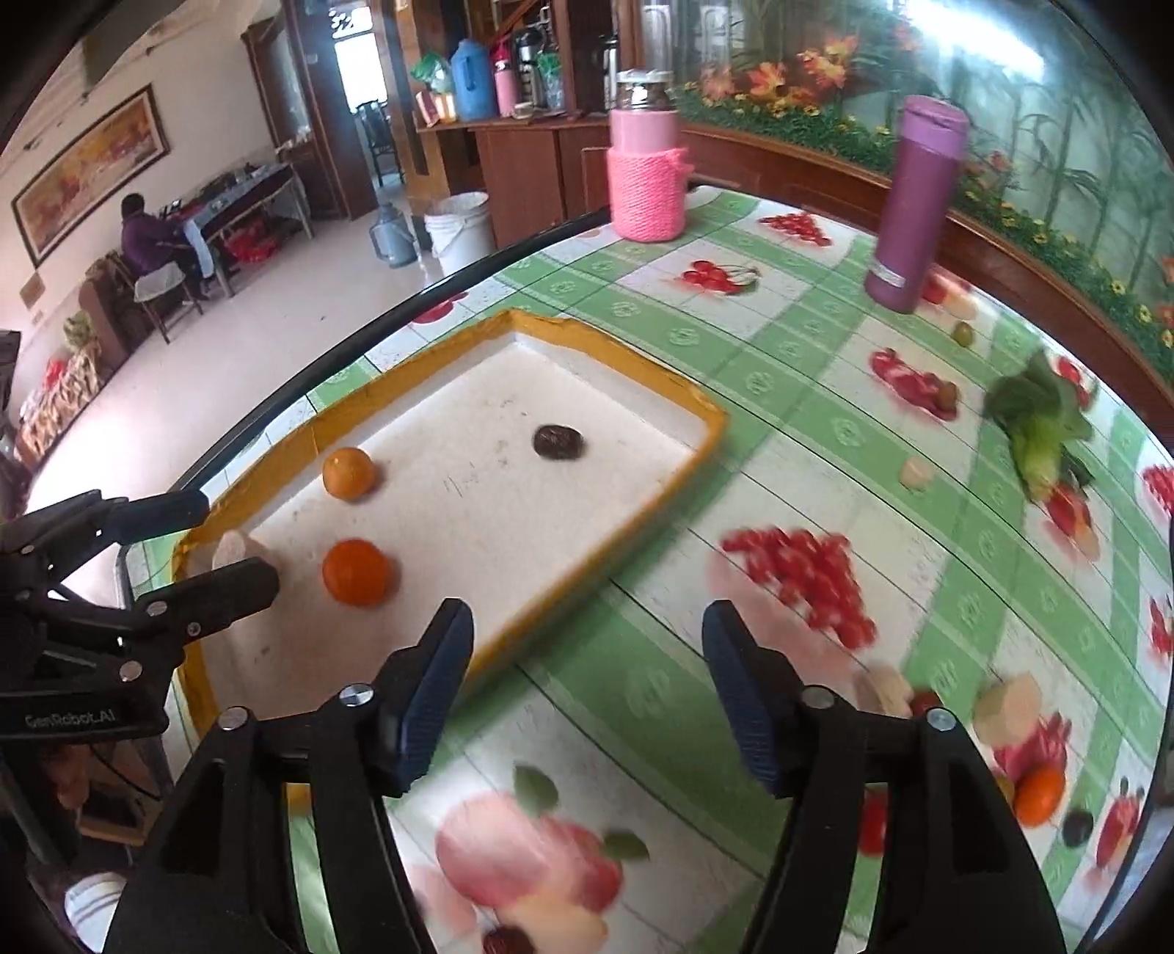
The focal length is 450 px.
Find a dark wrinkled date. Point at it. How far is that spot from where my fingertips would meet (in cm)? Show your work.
Where the fingertips would meet: pixel (586, 614), depth ~ 12.9 cm
Dark wrinkled date: pixel (556, 442), depth ~ 24.3 cm
Forward = object depth - fingertip depth = 24.3 - 12.9 = 11.4 cm
Right of the fingertips ~ -1.5 cm
Down from the fingertips ~ -6.2 cm
Straight-line distance = sqrt(forward**2 + right**2 + down**2) = sqrt(11.4**2 + (-1.5)**2 + (-6.2)**2) = 13.1 cm
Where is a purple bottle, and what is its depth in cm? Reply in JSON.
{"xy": [907, 227], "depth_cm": 27.3}
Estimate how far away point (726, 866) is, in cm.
13.1
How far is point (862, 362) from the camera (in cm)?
29.3
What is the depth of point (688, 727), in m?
0.170
